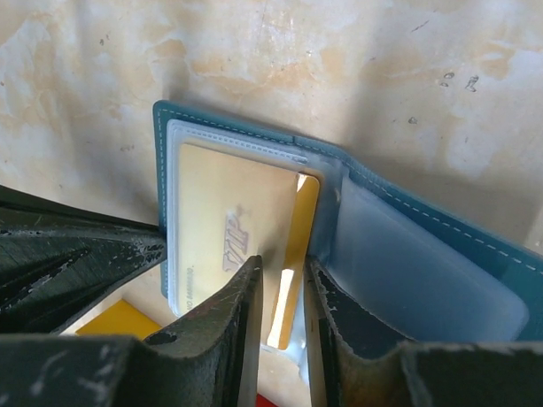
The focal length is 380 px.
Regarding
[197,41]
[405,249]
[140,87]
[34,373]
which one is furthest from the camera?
[140,87]

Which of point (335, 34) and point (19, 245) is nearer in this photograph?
point (335, 34)

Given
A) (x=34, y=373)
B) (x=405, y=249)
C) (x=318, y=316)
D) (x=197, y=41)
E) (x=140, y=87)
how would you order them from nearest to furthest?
(x=34, y=373) → (x=318, y=316) → (x=405, y=249) → (x=197, y=41) → (x=140, y=87)

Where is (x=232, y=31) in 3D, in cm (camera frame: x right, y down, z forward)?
(-1.3, -5.9, 13.4)

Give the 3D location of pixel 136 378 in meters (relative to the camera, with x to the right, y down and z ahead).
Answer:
(-0.013, 0.017, 0.037)

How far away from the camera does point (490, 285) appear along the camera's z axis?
10.4 cm

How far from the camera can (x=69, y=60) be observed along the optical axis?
6.91 inches

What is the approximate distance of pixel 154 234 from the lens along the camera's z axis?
176mm

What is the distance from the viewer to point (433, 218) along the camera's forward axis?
11.5cm

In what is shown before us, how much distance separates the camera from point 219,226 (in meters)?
0.153

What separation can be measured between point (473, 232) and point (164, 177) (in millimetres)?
120

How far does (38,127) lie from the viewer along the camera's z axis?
0.204m

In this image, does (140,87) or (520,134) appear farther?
(140,87)

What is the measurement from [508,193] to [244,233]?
91mm

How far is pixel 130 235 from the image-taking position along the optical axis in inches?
6.53

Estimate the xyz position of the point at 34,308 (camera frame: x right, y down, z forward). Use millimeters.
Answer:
(-95, 42, 157)

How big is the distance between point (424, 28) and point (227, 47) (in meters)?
0.067

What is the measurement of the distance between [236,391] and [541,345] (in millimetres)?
65

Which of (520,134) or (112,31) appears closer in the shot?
(520,134)

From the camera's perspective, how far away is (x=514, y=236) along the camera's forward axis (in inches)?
4.49

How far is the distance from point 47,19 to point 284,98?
0.387 feet

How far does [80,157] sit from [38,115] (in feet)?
0.102

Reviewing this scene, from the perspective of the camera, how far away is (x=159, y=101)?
15.9 centimetres
